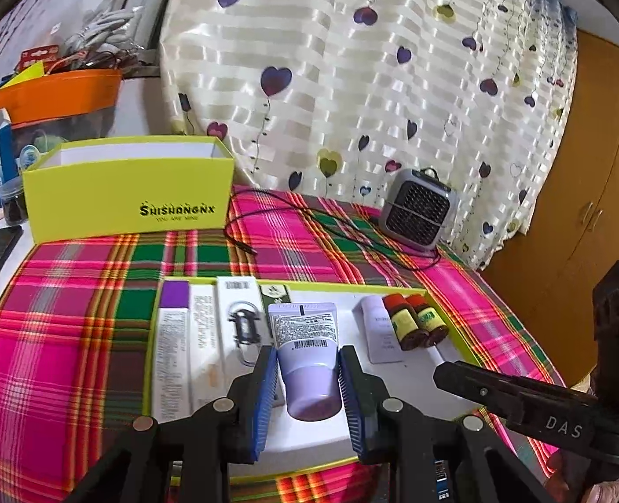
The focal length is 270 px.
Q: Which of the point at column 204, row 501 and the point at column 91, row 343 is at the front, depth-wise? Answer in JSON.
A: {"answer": "point at column 204, row 501"}
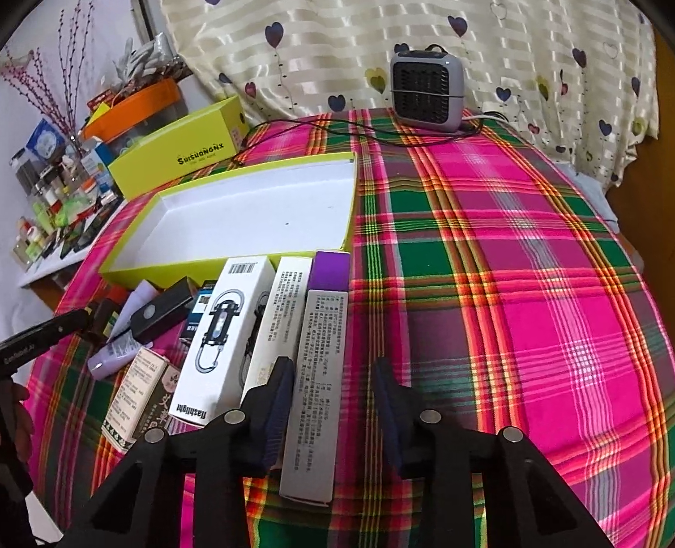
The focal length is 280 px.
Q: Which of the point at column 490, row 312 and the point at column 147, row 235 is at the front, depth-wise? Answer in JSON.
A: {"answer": "point at column 490, row 312"}
